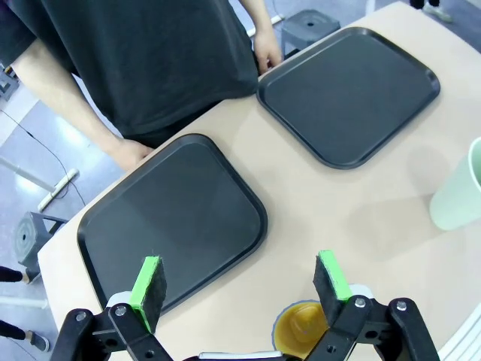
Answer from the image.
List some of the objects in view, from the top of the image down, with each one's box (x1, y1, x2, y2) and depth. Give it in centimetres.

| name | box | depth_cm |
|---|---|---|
| gray plastic stool | [281, 10, 340, 56] | 122.1 |
| black tray | [257, 27, 440, 169] | 47.0 |
| black tray | [77, 134, 268, 312] | 46.2 |
| light green cup | [430, 138, 481, 230] | 26.7 |
| gray plastic stool | [14, 212, 67, 271] | 117.3 |
| yellow bowl | [272, 301, 328, 359] | 26.2 |

